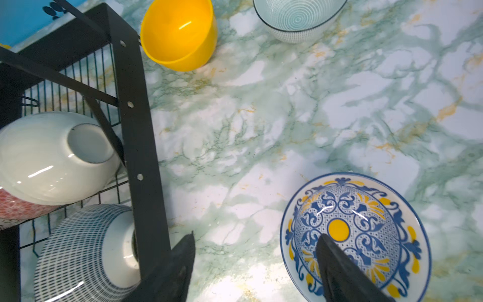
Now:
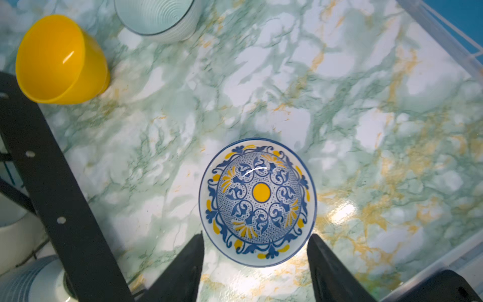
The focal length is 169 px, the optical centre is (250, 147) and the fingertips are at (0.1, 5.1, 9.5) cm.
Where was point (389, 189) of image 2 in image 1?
out of view
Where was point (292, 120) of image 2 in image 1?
[395, 166]
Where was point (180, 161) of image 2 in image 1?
[255, 161]
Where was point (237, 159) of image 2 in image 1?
[329, 187]
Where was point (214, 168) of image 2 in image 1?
[308, 189]
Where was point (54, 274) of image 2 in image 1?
[125, 226]
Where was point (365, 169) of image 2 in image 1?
[474, 256]
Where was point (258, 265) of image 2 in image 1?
out of view
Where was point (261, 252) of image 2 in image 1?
out of view
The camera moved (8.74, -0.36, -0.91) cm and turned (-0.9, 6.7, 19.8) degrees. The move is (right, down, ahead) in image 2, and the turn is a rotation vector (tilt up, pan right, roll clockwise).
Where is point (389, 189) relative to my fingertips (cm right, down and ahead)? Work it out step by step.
In image 1: out of view, so can't triangulate
Depth ≈ 20.3 cm
Right of the camera ≈ 16.6 cm
Down from the camera ≈ 4.7 cm
Offset = (right, down, depth) − fingertips = (16.6, 4.7, 20.3) − (0.1, 5.1, 9.5) = (16.5, -0.4, 10.8) cm
If I closed now, would that point be between the fingertips? no
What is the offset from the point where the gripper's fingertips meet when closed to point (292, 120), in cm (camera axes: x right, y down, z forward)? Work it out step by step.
In image 1: (395, 166)
Lens distortion: small
With the camera's turn undone = (395, 166) rotated by (0.9, -6.7, -19.8) degrees = (362, 119)
Shift in x = 362 − 292 = 70 px
Pixels from centre = 362 − 250 = 112 px
Depth = (focal length × move right − pixels from centre × move ahead) ÷ shift = (169 × 8.74 − 112 × (-0.91)) ÷ 70 = (1477.06 − (-101.92)) ÷ 70 = 1578.98 ÷ 70 = 22.6 cm
Right of the camera ≈ 5.6 cm
Down from the camera ≈ -3.4 cm
Offset = (right, down, depth) − fingertips = (5.6, -3.4, 22.6) − (0.1, 5.1, 9.5) = (5.5, -8.5, 13.1) cm
If I closed now, would that point be between the fingertips? no
